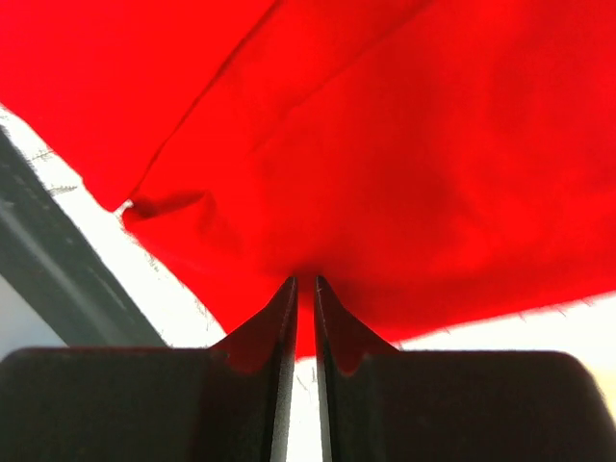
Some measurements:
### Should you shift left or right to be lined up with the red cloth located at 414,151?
right

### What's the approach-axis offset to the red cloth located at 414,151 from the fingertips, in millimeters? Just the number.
17

